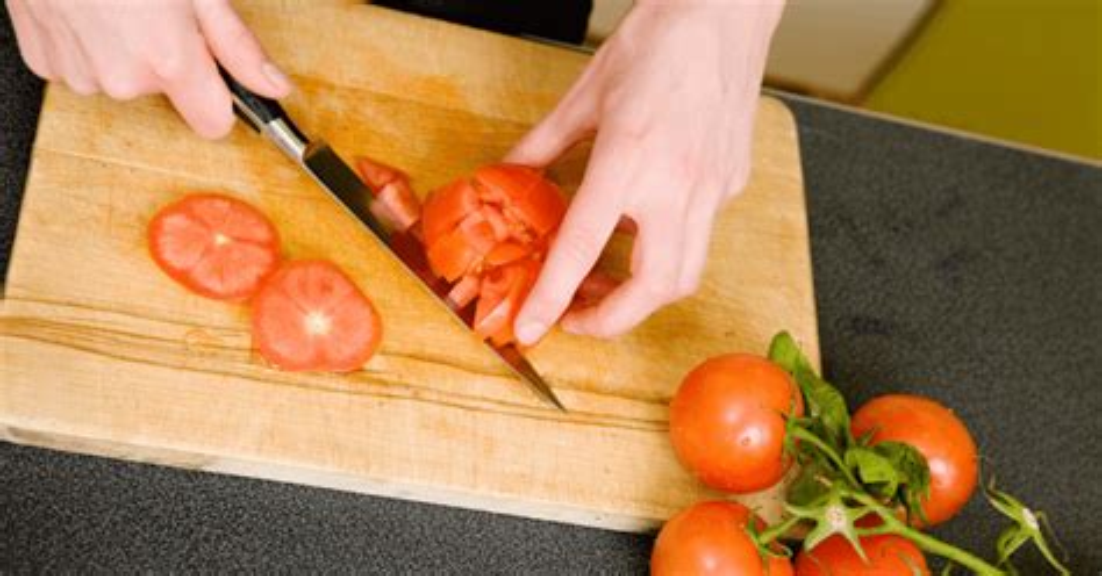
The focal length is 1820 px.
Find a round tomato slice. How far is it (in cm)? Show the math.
Location: (215, 245)
Endpoints: (149, 226), (277, 263)
Apparent span = sqrt((277 - 149)^2 + (263 - 226)^2) = 133 px
True span ≈ 5.4 cm
Depth = focal length * true span / apparent span = 1820 * 5.4 / 133 = 73.9 cm
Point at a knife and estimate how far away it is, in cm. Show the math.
Location: (361, 212)
Endpoints: (222, 70), (566, 409)
Apparent span = sqrt((566 - 222)^2 + (409 - 70)^2) = 483 px
True span ≈ 20.4 cm
Depth = focal length * true span / apparent span = 1820 * 20.4 / 483 = 76.9 cm
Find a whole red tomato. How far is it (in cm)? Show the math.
Location: (733, 421)
Endpoints: (724, 488), (745, 354)
Apparent span = sqrt((745 - 724)^2 + (488 - 354)^2) = 136 px
True span ≈ 5.5 cm
Depth = focal length * true span / apparent span = 1820 * 5.5 / 136 = 73.6 cm
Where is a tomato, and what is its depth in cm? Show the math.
Location: (491, 240)
Endpoints: (477, 330), (503, 166)
Apparent span = sqrt((503 - 477)^2 + (330 - 166)^2) = 166 px
True span ≈ 6.9 cm
Depth = focal length * true span / apparent span = 1820 * 6.9 / 166 = 75.7 cm
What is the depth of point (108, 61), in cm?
71.8
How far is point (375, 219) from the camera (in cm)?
77.2
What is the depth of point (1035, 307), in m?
0.93
